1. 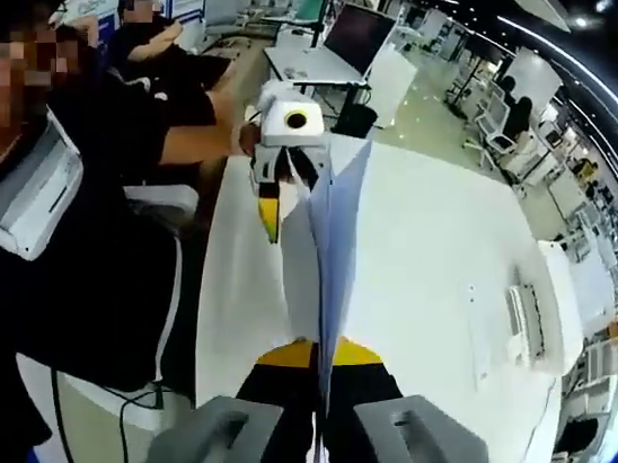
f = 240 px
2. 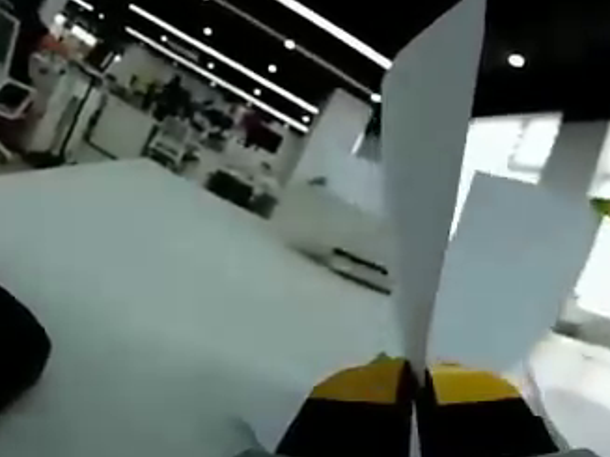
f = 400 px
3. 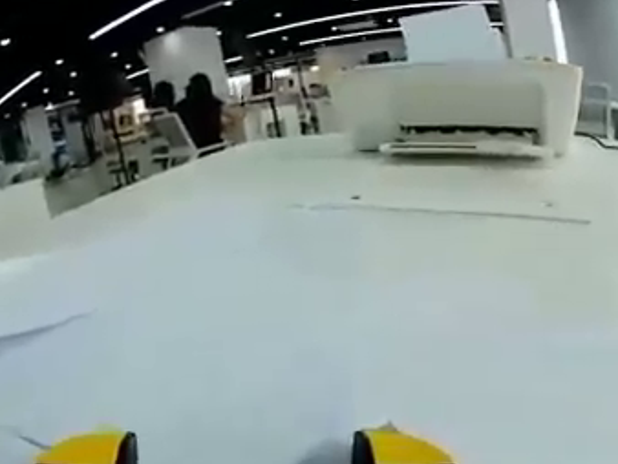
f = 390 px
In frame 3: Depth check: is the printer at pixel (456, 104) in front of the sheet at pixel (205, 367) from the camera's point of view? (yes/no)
No
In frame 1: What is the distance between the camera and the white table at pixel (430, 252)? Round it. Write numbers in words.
Fifty-one centimetres
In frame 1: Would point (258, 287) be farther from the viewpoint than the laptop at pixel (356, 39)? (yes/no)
No
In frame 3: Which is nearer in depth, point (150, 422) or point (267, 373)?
Point (150, 422)
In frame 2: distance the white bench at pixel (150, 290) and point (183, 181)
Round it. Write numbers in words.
Seventy-eight centimetres
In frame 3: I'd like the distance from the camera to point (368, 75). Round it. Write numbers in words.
Fifty-nine centimetres
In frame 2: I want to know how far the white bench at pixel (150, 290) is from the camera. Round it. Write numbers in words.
Twenty-nine centimetres
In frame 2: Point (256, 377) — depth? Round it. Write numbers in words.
Twenty-four centimetres
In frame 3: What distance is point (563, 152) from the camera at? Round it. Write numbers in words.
Fifty-two centimetres
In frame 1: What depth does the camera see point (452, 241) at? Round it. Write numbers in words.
Fifty-five centimetres
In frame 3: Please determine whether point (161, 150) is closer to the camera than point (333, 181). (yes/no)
No
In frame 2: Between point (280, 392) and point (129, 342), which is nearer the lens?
Point (129, 342)
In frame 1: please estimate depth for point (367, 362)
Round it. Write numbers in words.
Eight centimetres
